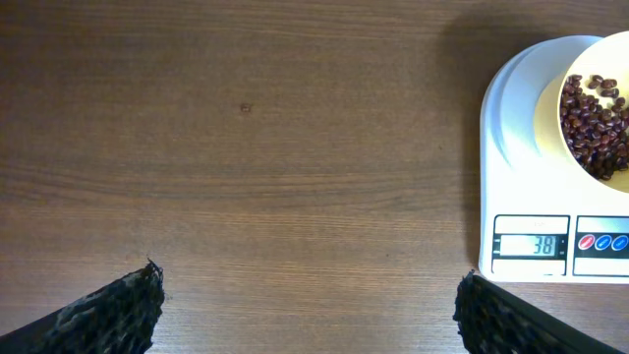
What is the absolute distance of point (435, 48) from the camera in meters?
0.318

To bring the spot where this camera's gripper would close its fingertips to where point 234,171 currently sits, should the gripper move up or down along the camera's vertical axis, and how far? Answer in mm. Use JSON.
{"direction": "up", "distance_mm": 40}

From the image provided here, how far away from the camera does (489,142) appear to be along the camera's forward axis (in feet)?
0.950

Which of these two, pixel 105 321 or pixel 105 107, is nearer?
pixel 105 321

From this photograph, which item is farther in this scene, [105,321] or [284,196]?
[284,196]

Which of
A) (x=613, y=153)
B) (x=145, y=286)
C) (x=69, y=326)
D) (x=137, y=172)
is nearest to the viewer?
(x=69, y=326)

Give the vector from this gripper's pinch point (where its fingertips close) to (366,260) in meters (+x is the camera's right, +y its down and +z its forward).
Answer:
(0.050, 0.045, 0.212)

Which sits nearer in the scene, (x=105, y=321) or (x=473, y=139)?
(x=105, y=321)

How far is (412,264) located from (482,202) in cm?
8.7

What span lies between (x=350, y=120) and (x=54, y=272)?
32.7 centimetres

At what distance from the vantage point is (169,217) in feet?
1.021

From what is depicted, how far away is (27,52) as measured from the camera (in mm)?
323

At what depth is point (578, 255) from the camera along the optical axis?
0.940 ft

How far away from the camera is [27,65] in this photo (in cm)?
32.2

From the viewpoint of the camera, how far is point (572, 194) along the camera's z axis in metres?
0.283

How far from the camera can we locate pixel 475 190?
30.9cm

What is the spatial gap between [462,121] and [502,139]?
46 mm

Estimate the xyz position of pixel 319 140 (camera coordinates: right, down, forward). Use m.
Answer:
(0.004, -0.037, 0.314)

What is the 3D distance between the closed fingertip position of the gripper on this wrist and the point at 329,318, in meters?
0.233

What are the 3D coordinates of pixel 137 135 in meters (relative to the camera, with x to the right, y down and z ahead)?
(-0.178, -0.042, 0.316)

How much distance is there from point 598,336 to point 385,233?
224mm

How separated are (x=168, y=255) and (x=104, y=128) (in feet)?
0.468

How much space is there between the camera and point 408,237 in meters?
0.307

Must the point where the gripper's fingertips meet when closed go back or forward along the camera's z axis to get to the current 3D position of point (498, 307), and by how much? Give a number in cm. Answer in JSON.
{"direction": "back", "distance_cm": 1.7}

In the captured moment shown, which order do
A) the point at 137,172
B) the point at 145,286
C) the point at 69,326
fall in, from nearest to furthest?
the point at 69,326, the point at 145,286, the point at 137,172

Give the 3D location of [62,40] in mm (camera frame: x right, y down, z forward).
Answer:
(-259, -140, 323)

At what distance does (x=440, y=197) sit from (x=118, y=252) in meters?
0.319
